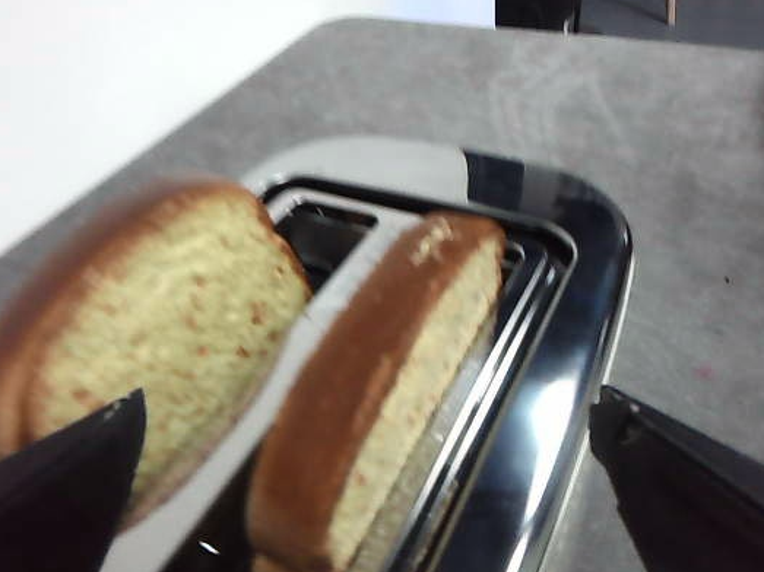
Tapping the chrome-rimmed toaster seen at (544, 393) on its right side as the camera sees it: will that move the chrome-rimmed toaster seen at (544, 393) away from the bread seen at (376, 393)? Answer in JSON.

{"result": "no"}

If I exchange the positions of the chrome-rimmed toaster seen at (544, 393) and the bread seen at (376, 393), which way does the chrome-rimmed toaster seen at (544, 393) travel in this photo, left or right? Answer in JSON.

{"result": "left"}

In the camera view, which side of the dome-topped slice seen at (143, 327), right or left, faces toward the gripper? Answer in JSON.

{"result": "right"}

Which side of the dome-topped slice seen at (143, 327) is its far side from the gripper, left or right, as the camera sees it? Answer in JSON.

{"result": "left"}

